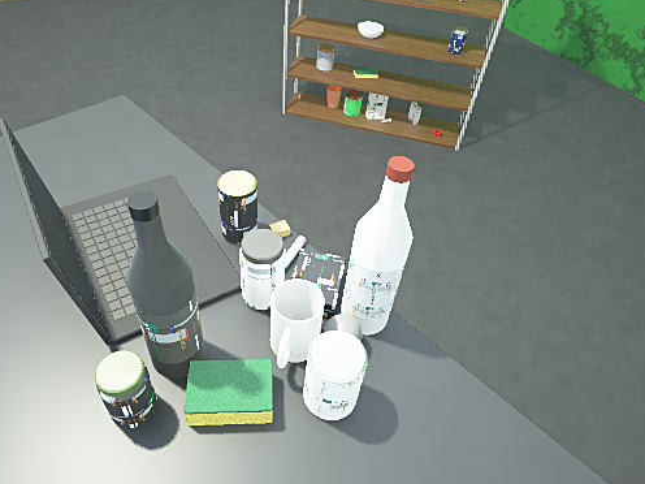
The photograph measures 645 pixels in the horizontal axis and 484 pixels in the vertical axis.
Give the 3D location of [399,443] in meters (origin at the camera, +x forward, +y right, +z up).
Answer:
(0.644, 0.101, -0.263)

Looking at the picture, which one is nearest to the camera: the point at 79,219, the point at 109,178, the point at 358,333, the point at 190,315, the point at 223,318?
the point at 190,315

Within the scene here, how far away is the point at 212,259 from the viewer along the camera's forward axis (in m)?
0.816

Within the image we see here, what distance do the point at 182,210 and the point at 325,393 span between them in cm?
46.7

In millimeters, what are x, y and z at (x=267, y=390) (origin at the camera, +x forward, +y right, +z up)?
(632, -72, -195)

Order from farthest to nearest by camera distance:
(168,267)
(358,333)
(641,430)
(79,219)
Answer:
(641,430)
(79,219)
(358,333)
(168,267)

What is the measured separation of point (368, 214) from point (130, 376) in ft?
1.158

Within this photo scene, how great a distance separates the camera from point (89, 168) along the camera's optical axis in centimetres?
97.2

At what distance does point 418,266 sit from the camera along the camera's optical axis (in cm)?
178.0

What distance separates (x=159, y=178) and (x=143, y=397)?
49.3 centimetres

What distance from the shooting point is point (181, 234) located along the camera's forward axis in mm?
849

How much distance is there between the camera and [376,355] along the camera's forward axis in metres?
0.730

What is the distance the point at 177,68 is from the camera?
267.1 centimetres

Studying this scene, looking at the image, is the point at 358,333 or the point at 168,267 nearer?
the point at 168,267

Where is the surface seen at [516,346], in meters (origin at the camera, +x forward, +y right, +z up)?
(1.576, 0.619, -0.333)

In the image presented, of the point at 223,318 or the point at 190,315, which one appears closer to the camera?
the point at 190,315

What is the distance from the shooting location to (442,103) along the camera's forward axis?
2.189 metres

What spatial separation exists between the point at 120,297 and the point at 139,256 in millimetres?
258

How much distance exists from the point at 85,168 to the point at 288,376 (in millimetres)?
626

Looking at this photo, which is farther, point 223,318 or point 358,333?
point 223,318

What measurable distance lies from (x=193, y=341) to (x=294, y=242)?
28.5 cm

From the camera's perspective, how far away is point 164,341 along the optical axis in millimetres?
606

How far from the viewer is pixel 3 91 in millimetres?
2363
